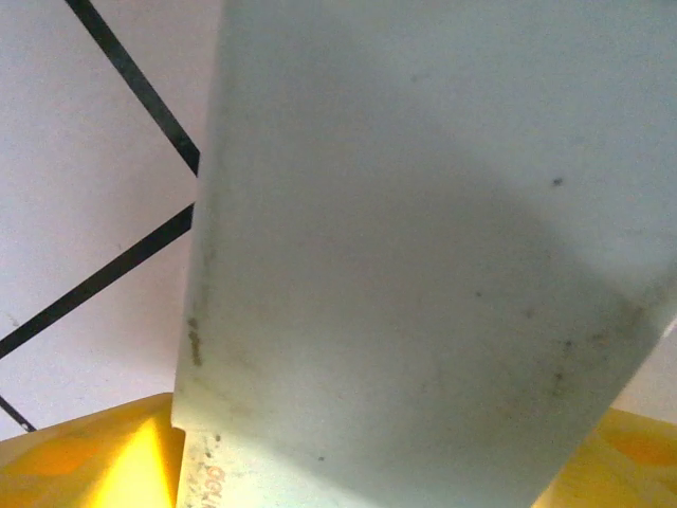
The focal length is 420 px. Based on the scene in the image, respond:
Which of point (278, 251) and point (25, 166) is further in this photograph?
point (25, 166)

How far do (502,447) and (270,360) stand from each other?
39 mm

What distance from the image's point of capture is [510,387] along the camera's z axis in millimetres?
61

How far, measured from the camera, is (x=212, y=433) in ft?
0.233

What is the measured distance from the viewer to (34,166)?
8.5cm

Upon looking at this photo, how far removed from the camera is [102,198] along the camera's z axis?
0.280 feet

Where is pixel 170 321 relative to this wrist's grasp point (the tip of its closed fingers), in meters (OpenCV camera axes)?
(-0.040, -0.020, 0.003)

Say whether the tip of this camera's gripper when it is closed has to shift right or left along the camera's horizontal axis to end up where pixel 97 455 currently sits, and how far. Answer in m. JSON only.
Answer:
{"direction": "left", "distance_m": 0.041}

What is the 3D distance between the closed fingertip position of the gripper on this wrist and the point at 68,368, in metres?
0.074

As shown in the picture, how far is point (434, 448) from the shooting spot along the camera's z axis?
6.7cm

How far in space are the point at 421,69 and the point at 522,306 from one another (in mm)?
33

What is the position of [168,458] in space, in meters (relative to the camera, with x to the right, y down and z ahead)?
(-0.033, 0.039, 0.080)

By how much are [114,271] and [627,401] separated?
112 millimetres

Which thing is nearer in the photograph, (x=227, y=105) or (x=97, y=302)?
(x=227, y=105)

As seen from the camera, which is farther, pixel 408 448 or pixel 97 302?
pixel 97 302

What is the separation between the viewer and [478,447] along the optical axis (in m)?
0.065

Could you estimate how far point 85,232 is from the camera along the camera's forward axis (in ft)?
0.294

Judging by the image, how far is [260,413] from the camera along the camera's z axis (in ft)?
0.228

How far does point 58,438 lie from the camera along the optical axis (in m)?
0.071

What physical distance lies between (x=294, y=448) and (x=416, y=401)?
0.023 metres

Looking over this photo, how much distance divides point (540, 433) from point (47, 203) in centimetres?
10.3

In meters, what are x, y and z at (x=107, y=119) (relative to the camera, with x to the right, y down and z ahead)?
(-0.044, -0.026, 0.078)

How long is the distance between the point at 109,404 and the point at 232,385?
65mm

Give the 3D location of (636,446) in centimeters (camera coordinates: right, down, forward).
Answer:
(5.1, 3.2, 7.0)
